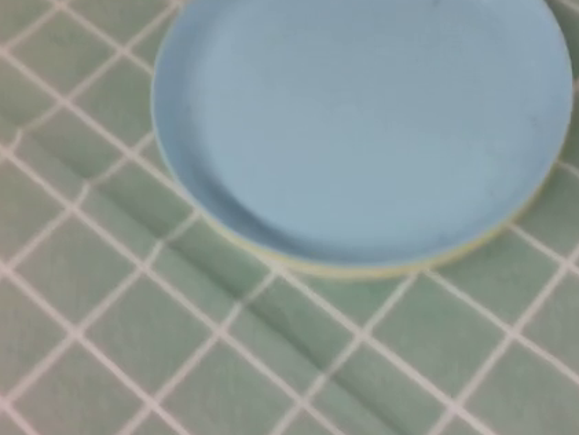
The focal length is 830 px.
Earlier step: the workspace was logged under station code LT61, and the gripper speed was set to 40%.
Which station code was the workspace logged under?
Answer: LT61
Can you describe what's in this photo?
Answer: An empty light blue plate with a pale yellow outer edge sits on a green cloth with a white grid pattern.
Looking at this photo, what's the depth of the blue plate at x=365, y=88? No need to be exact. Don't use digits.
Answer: Thirty-nine centimetres.
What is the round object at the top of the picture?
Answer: A light blue plate
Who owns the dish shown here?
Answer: The photo can't tell me who owns it.
